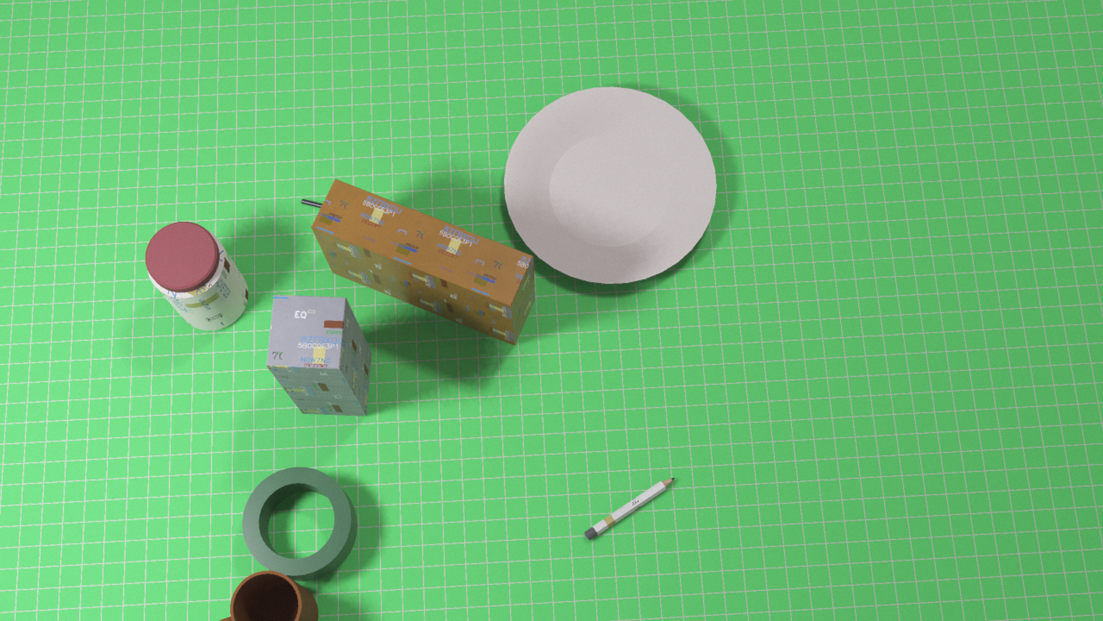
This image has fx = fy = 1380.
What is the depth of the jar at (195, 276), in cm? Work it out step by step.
Real size ~ 7.5 cm
Edge pixels: (168, 300), (225, 251)
Size in the image = sqrt((225 - 168)**2 + (300 - 251)**2) = 75 px
Depth = focal length * real size / size in the image = 1380 * 7.5 / 75 = 138.0 cm
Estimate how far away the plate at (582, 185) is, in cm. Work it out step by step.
Real size ~ 23.2 cm
Edge pixels: (504, 185), (715, 185)
Size in the image = 715 - 504 = 211 px
Depth = focal length * real size / size in the image = 1380 * 23.2 / 211 = 151.7 cm
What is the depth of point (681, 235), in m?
1.51
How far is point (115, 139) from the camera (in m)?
1.57
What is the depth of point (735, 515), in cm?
143.8
